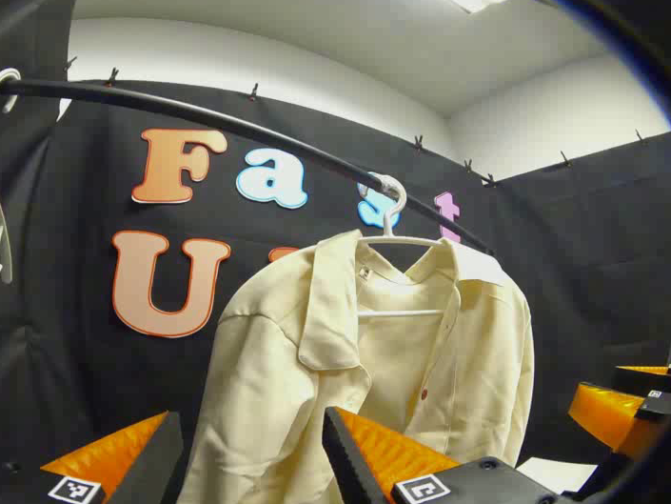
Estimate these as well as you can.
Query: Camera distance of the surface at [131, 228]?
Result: 28.4 inches.
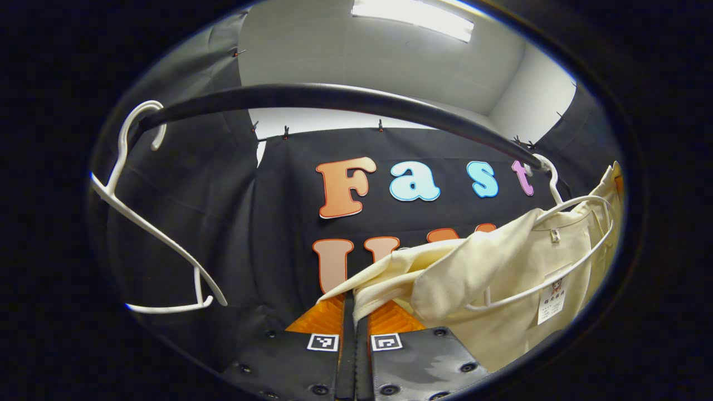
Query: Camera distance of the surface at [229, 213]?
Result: 23.1 inches.
